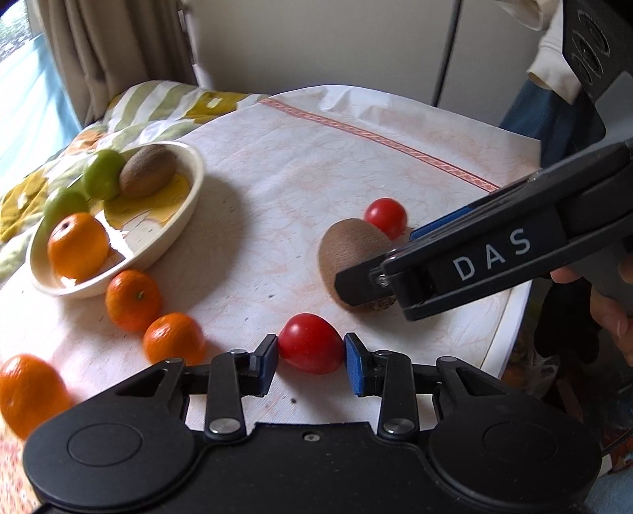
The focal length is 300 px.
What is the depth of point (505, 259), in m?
0.062
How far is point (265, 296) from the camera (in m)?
0.189
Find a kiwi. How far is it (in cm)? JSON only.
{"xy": [150, 168], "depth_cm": 22.8}
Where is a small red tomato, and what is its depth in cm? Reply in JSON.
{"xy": [311, 345], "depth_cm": 13.5}
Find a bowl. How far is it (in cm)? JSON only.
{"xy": [143, 231], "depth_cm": 22.3}
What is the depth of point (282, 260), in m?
0.206
